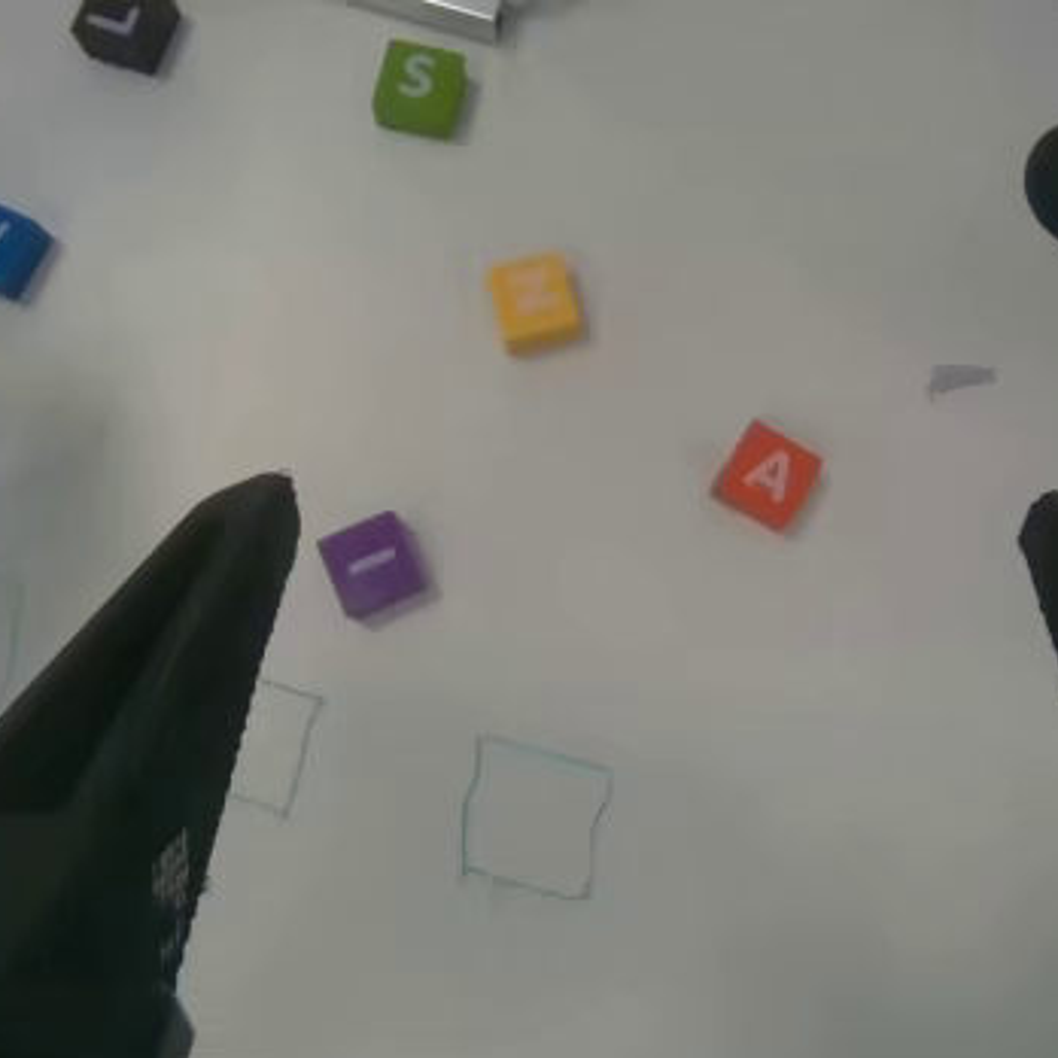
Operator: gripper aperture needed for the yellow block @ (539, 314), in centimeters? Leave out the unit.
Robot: 2.8
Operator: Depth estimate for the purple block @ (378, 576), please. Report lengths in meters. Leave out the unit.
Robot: 0.351
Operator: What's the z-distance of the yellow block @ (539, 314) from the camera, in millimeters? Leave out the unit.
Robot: 367
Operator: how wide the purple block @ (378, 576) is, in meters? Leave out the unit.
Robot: 0.030
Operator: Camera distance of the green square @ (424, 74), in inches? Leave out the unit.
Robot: 14.9
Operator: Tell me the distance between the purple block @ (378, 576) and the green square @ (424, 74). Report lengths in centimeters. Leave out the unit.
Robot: 19.5
